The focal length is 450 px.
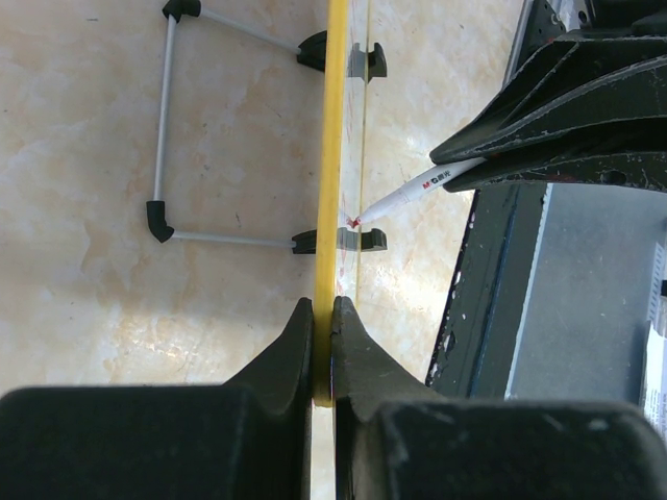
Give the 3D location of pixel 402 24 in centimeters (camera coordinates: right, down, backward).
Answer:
(6.5, -21.1, -42.1)

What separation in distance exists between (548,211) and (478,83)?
187mm

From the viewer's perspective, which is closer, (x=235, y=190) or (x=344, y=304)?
(x=344, y=304)

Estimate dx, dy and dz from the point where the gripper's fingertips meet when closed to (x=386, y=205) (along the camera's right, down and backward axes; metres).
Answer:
(0.031, -0.043, -0.091)

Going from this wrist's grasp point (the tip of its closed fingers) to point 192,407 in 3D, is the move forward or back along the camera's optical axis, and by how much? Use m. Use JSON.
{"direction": "back", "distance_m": 0.117}

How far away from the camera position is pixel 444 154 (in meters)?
0.224

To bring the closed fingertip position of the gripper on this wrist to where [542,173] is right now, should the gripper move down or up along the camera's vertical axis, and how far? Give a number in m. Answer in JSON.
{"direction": "up", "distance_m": 0.054}

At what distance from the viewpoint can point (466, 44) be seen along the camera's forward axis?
48.0 centimetres

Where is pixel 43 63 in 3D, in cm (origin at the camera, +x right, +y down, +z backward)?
(-16.0, -10.3, -24.2)

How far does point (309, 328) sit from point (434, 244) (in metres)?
0.339

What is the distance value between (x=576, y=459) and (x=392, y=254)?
37.2 centimetres

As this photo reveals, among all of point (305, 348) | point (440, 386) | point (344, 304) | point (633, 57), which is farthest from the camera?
point (440, 386)

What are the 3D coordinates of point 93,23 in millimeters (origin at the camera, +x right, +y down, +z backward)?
(-141, -133, -258)

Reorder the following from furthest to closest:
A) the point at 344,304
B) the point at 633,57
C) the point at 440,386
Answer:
the point at 440,386
the point at 633,57
the point at 344,304

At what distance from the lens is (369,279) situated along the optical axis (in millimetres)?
383

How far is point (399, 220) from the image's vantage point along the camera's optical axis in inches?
16.02

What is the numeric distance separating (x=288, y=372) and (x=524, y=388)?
0.504m

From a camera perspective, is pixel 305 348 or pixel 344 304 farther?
pixel 344 304

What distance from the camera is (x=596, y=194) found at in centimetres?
64.6

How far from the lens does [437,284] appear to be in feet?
1.431

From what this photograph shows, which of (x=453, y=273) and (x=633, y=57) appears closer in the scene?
(x=633, y=57)

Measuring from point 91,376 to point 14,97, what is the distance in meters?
0.157

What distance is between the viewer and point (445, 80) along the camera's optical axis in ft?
1.495

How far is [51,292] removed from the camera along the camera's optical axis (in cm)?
24.0

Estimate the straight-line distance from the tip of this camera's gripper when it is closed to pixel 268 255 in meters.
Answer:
0.181

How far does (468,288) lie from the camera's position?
463 mm
